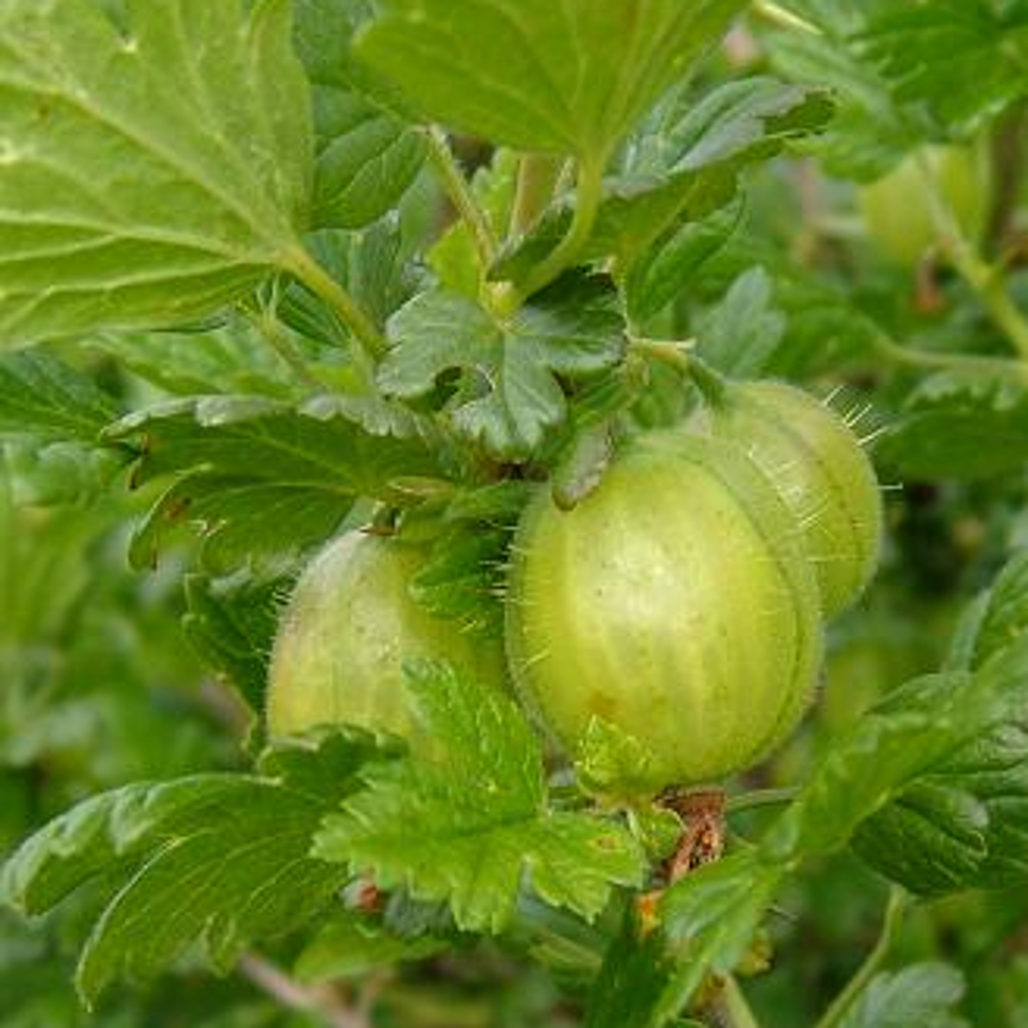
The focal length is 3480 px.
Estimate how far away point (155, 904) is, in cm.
22.0
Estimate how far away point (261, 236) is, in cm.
21.5
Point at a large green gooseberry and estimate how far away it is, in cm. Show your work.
Pixel: (666, 609)
Edges: (615, 459), (725, 775)
Span in the image = sqrt((725 - 615)^2 + (775 - 459)^2) = 335 px
Actual span: about 2.1 cm
Distance = focal length * actual span / span in the image = 3480 * 2.1 / 335 = 21.8 cm
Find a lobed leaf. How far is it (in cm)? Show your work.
Pixel: (474, 816)
Edges: (377, 763), (631, 885)
Span in the image = sqrt((631 - 377)^2 + (885 - 763)^2) = 282 px
Actual span: about 1.7 cm
Distance = focal length * actual span / span in the image = 3480 * 1.7 / 282 = 21.0 cm
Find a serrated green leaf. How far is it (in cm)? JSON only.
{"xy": [321, 45], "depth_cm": 22.0}
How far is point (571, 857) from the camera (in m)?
0.208
